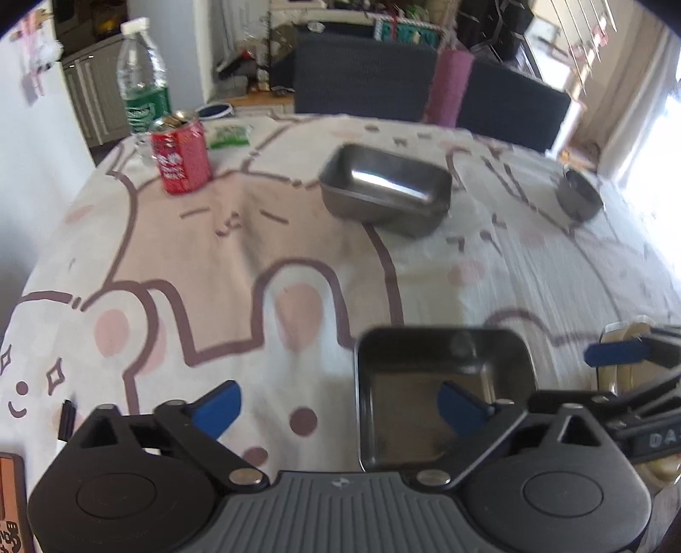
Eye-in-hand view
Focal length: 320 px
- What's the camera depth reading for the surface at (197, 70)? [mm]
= 1348
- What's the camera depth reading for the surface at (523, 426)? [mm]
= 73
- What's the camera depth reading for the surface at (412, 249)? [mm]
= 314
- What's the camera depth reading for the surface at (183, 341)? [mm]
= 240
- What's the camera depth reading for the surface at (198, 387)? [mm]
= 221
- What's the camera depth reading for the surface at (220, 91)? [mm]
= 1634
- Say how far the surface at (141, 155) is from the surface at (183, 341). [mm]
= 324
